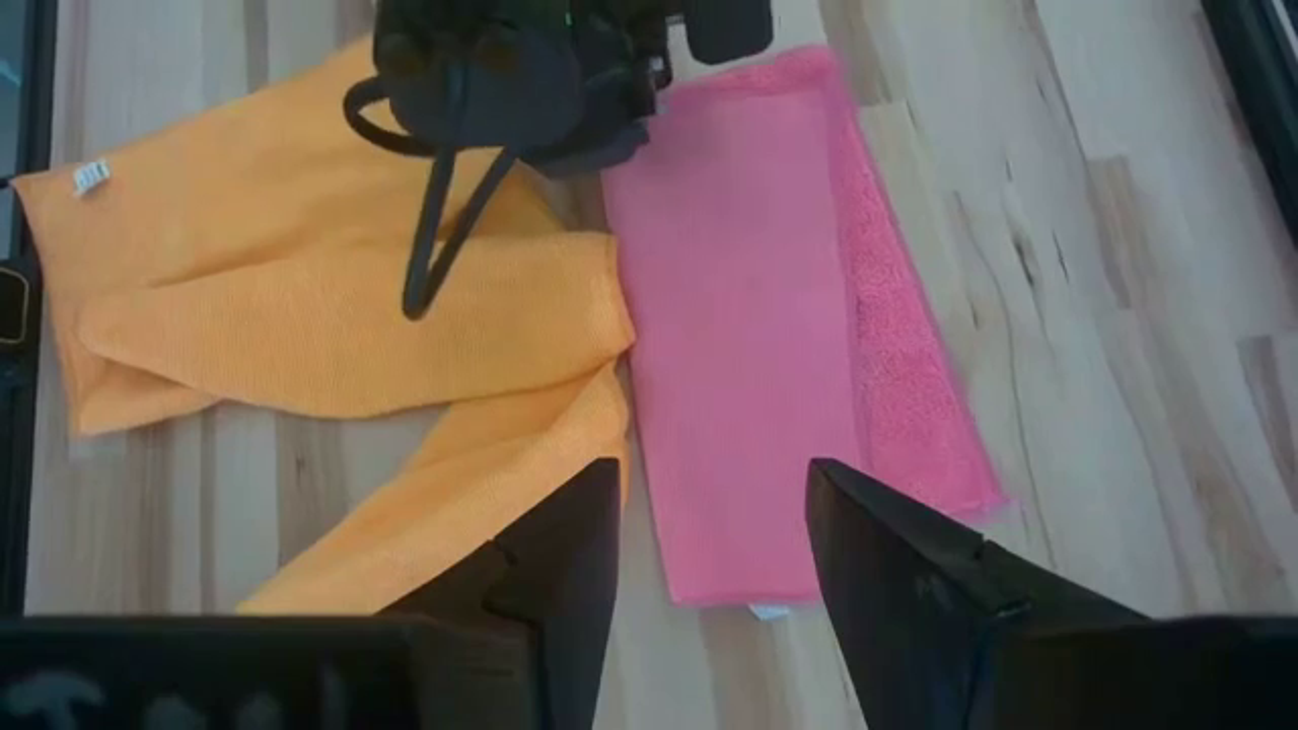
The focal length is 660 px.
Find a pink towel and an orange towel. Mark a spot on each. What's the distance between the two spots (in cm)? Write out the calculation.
Pink towel: pixel (791, 366), depth: about 36.1 cm
Orange towel: pixel (224, 260), depth: about 38.0 cm
Gap in the image plane: about 33.1 cm
Depth gap = 38.0 - 36.1 = 1.9 cm
Distance = sqrt(gap in the image plane^2 + depth gap^2) = sqrt(33.1^2 + 1.9^2) = 33.2 cm
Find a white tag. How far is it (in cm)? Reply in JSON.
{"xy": [767, 611], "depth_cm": 33.8}
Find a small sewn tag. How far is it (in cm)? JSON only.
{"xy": [92, 173], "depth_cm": 40.1}
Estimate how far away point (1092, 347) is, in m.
0.359
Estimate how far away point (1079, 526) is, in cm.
34.0
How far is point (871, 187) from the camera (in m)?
0.384
